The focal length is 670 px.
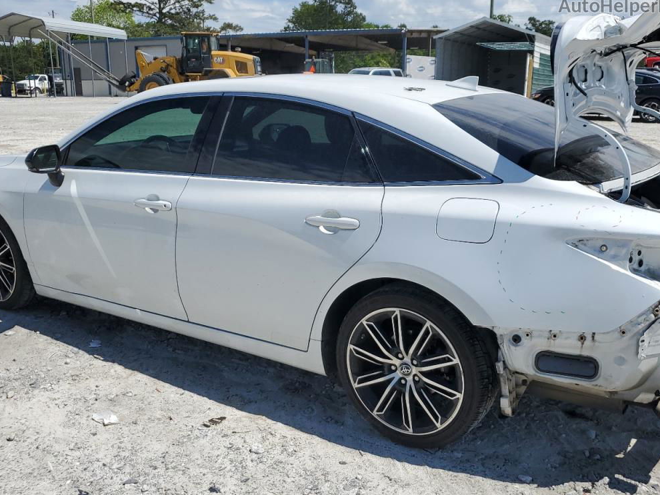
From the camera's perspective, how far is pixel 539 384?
2807 millimetres

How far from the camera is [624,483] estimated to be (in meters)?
2.81

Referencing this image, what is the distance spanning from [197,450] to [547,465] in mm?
1603

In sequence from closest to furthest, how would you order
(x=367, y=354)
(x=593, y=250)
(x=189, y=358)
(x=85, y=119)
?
(x=593, y=250), (x=367, y=354), (x=189, y=358), (x=85, y=119)

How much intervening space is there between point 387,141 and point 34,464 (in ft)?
7.02

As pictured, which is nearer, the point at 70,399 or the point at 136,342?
the point at 70,399

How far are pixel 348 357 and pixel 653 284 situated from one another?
1.36 m

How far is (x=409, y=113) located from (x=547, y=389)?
1.36m

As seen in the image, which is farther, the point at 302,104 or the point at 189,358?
the point at 189,358

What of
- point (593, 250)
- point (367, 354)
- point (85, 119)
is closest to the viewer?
point (593, 250)

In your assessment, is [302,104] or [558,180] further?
[302,104]

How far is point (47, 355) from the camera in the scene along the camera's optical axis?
413 centimetres

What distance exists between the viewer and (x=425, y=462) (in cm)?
299

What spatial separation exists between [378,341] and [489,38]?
34169mm

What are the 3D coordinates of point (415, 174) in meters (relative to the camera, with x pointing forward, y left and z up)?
(2.95, -0.38, 0.32)

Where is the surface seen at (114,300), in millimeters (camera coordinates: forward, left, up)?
(3996, 1274, -313)

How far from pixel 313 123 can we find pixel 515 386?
1.55 metres

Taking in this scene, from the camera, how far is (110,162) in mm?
4014

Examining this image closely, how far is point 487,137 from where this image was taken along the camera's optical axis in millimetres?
2928

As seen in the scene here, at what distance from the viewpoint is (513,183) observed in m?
2.73

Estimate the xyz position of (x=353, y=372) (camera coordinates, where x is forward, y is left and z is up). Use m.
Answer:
(3.15, -0.11, -0.59)

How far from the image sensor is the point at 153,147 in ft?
12.7

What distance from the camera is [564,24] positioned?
272cm
